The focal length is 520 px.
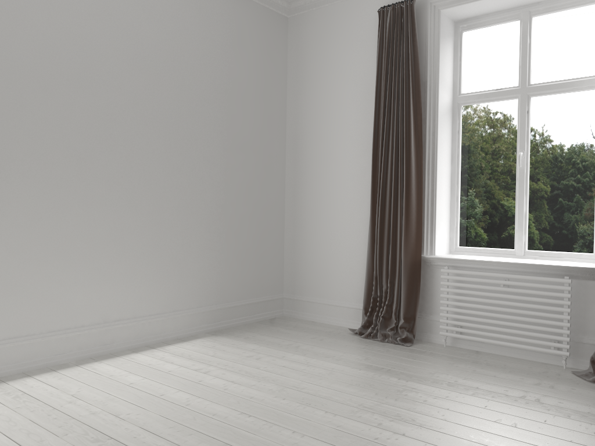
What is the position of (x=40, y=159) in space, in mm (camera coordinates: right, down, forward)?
(-1589, -390, 3191)

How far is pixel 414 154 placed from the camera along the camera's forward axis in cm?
401

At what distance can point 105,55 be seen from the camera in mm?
3510

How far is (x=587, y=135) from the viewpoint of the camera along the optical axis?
3.69 metres

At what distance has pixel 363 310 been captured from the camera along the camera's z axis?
4.33 metres

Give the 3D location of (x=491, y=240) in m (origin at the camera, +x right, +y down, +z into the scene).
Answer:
(1.55, 0.14, 4.12)

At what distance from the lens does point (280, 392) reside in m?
2.84

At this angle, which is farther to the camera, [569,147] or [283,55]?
[283,55]

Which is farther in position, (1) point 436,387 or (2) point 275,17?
(2) point 275,17

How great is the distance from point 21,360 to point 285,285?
2.46 m

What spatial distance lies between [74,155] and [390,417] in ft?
8.21

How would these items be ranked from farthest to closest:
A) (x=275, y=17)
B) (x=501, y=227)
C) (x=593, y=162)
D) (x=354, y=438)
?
(x=275, y=17) → (x=501, y=227) → (x=593, y=162) → (x=354, y=438)

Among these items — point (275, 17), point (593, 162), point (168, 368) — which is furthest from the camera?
point (275, 17)

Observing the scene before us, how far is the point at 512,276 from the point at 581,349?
0.62 meters

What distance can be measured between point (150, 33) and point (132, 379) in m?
2.44

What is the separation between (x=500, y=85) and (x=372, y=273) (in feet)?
5.95

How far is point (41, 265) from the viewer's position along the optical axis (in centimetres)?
321

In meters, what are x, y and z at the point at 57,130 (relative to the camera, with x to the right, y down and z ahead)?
(-1.52, -0.59, 3.27)

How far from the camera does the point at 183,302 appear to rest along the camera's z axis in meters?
4.08

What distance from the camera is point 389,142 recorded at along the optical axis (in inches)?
164

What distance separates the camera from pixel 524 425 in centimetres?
245

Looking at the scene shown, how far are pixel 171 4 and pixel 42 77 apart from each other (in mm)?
1222

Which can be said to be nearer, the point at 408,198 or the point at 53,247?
the point at 53,247
